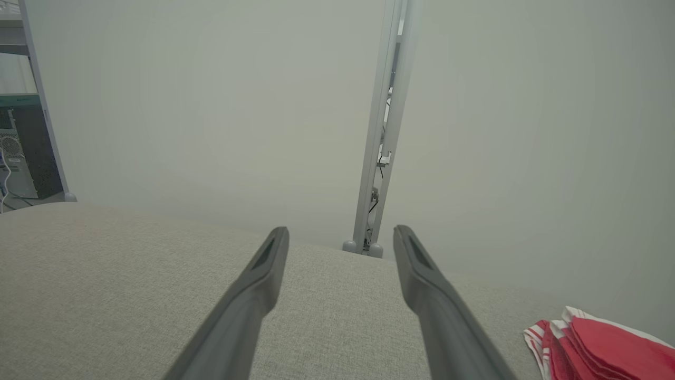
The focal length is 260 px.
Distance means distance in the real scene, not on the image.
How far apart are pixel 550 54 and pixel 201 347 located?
2.400 ft

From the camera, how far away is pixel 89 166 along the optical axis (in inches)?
30.78

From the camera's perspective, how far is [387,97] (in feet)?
1.98

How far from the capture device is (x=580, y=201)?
58.5 cm

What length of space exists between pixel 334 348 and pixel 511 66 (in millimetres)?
632

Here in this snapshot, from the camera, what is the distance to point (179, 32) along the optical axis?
0.61 metres

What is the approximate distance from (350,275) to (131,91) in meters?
0.77

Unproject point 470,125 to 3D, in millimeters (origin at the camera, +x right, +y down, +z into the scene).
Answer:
(299, -195, 584)

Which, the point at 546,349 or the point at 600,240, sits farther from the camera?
the point at 600,240

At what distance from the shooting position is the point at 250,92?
2.089 feet

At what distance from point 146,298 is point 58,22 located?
2.837 ft

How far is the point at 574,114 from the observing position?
0.53 meters

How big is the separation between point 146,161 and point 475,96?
88.3cm

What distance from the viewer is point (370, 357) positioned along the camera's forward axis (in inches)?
9.64

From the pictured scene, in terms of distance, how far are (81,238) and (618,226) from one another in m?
1.07

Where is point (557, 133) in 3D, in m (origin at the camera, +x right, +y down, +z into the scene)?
(0.477, -0.170, 0.551)

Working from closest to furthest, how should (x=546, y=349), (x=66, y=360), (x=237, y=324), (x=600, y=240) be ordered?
(x=237, y=324)
(x=66, y=360)
(x=546, y=349)
(x=600, y=240)

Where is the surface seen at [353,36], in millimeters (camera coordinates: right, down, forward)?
(35, -384, 563)

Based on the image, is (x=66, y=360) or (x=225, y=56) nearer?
(x=66, y=360)

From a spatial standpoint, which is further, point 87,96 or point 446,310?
point 87,96

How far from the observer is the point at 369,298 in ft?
1.06

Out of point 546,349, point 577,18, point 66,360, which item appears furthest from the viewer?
point 577,18

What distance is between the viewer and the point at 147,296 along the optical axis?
281 mm
